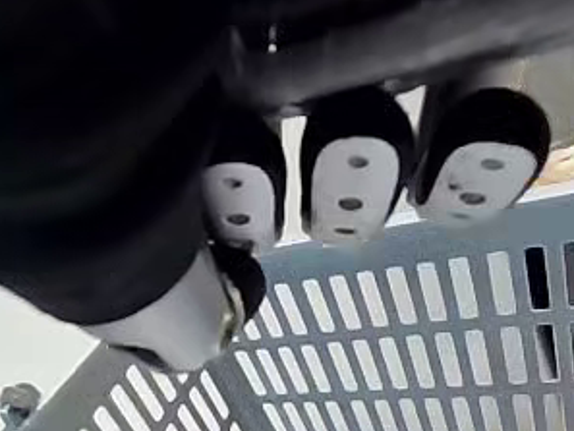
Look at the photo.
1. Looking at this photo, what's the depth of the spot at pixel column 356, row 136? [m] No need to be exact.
0.08 meters
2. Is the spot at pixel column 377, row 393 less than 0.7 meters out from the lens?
yep
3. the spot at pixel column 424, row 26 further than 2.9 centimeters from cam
yep
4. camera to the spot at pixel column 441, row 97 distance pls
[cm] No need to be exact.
9 centimeters
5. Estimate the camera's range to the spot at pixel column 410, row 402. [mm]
304 millimeters
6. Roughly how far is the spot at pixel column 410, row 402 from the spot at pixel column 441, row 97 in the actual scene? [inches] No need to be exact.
10 inches
